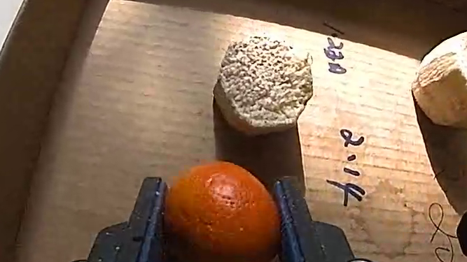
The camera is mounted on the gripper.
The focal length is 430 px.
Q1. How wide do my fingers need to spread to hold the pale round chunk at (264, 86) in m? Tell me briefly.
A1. About 0.029 m across.

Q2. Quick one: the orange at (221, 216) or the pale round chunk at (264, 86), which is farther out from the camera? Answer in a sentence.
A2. The pale round chunk, it's more distant.

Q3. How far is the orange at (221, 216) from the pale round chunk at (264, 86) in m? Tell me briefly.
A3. About 0.044 m, straight-line.

